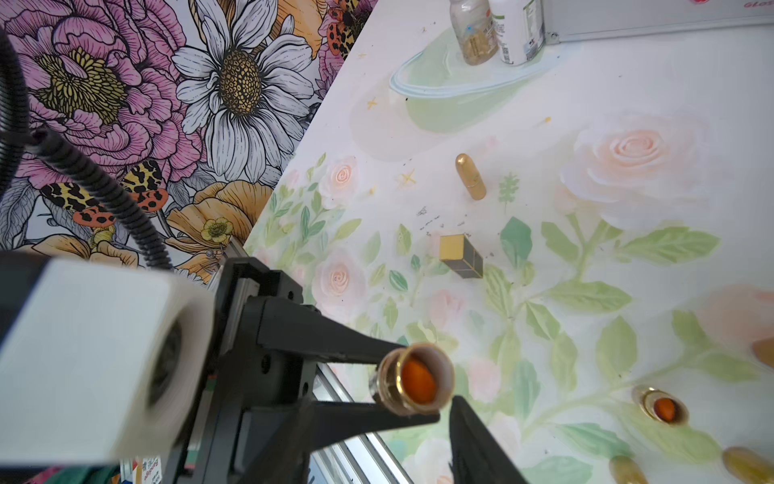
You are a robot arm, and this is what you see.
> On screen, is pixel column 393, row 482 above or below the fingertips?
below
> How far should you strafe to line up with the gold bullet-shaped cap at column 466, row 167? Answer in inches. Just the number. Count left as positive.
-3.4
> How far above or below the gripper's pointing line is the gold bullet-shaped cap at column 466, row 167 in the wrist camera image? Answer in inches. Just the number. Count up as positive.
+1.4
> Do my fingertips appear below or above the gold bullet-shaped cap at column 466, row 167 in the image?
below
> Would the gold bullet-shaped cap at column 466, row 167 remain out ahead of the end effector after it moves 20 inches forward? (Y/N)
N
